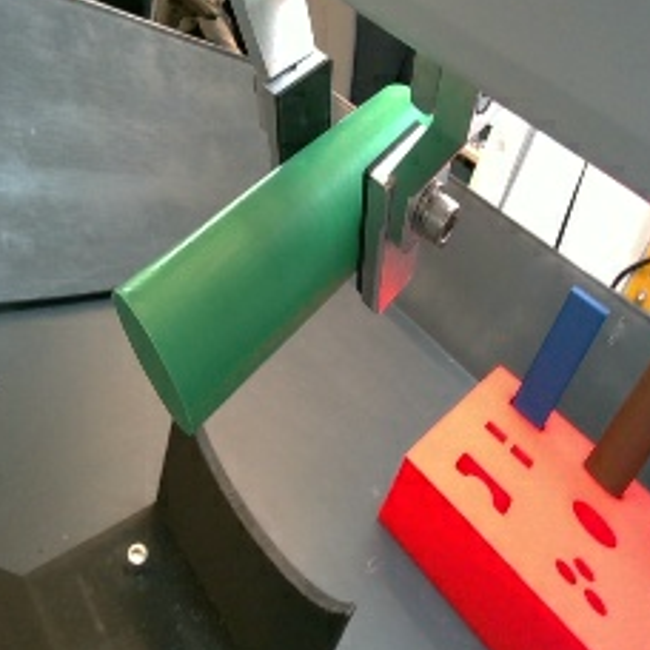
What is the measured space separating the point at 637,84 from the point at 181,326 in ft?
0.28

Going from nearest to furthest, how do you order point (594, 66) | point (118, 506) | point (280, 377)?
point (594, 66) < point (118, 506) < point (280, 377)

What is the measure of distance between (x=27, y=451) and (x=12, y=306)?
11.4 centimetres

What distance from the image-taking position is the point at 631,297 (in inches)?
20.75

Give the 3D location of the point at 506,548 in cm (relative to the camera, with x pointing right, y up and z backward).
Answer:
(11.5, -10.7, -28.3)

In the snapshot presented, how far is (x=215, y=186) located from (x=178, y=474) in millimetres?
301

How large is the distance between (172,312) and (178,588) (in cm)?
17.3

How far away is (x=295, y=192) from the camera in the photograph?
0.12 meters

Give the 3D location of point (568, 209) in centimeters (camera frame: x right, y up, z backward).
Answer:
(30.4, 10.8, -55.5)

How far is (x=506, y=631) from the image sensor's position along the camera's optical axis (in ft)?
0.93

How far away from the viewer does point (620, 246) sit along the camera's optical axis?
21.42 inches

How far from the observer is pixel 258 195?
115 millimetres

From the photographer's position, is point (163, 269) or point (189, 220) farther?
point (189, 220)

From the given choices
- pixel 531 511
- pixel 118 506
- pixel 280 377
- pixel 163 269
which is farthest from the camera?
pixel 280 377

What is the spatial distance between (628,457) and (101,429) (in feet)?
1.36

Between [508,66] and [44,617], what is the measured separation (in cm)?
23.8

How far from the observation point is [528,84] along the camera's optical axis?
6.4 cm

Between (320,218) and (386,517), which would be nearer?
(320,218)

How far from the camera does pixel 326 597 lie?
189 millimetres

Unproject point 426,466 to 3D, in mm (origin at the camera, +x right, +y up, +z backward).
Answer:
(70, -74, -310)

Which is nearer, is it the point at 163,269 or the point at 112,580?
the point at 163,269

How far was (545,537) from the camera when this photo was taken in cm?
31.0

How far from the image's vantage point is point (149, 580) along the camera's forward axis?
226 millimetres
